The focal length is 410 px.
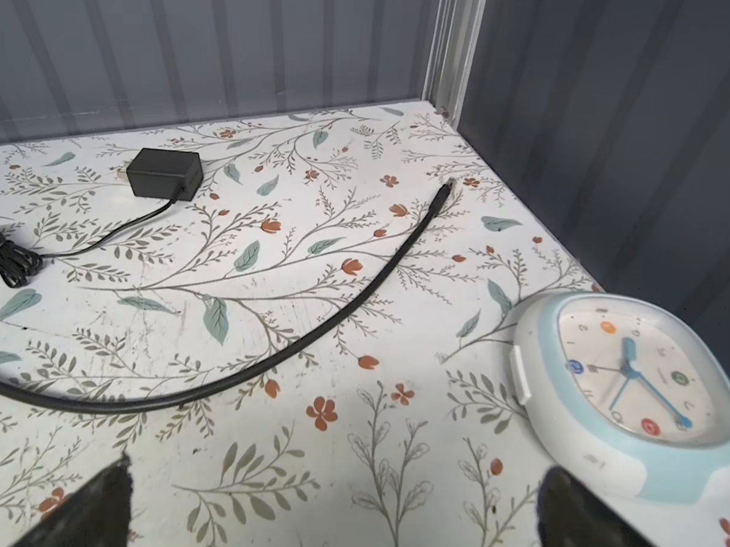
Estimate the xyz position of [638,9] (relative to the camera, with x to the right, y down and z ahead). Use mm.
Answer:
(182, -167, 283)

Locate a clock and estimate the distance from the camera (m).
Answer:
(633, 392), 0.209 m

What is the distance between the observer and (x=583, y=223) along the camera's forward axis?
358mm

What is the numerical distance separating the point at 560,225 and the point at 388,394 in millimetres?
242

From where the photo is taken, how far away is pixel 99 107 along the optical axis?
410mm

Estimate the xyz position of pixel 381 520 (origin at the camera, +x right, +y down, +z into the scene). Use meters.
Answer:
(0.007, 0.105, 0.194)

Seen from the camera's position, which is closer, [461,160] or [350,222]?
[350,222]

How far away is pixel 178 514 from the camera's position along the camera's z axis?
0.613 feet

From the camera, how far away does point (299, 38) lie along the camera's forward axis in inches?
16.92

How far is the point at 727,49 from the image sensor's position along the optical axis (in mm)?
241

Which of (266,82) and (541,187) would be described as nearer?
(541,187)

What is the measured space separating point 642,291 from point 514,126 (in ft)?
0.62

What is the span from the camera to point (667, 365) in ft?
0.73

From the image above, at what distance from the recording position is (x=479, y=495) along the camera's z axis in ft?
0.67

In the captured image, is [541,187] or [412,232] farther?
[541,187]

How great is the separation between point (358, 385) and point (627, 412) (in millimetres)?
129

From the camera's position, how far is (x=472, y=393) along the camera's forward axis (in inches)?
9.47

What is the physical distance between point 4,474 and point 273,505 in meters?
0.13
